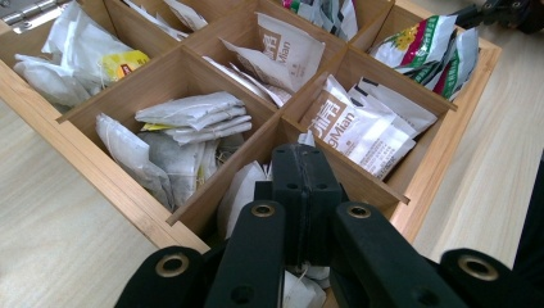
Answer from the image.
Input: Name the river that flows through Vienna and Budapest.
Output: The Danube flows through both cities.
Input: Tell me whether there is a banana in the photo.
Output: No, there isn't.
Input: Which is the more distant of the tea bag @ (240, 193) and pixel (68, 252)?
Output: Pixel (68, 252)
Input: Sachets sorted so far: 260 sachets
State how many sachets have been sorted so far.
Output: 260 sachets
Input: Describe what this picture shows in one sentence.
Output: A black gripper reaches over a wooden box whose compartments hold tea bags and wrapped sachets, on a pale wood-grain surface.
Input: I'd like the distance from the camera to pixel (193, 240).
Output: Roughly 103 mm
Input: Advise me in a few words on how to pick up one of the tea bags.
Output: Pinch it gently by an edge.
